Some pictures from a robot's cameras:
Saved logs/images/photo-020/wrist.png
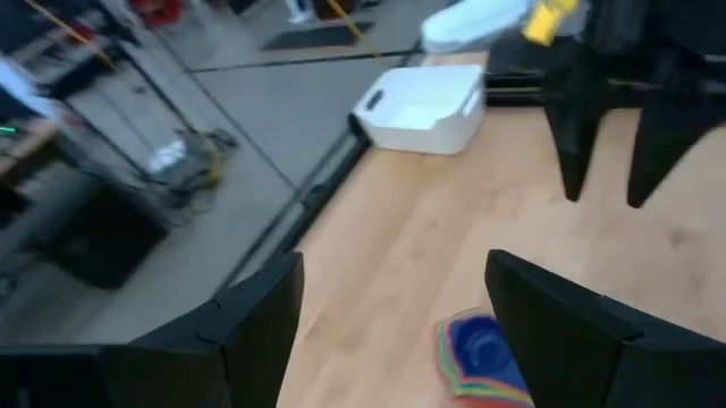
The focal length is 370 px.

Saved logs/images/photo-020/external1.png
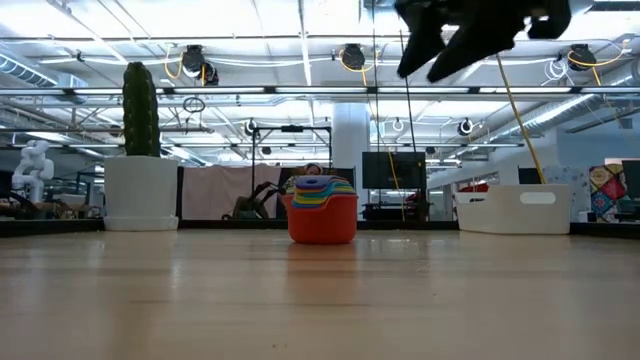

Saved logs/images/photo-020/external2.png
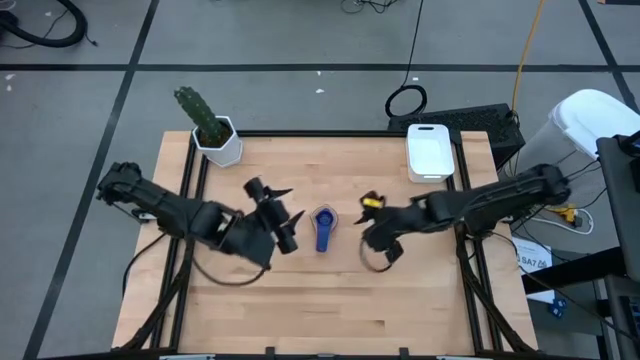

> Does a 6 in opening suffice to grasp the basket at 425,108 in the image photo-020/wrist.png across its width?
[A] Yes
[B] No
B
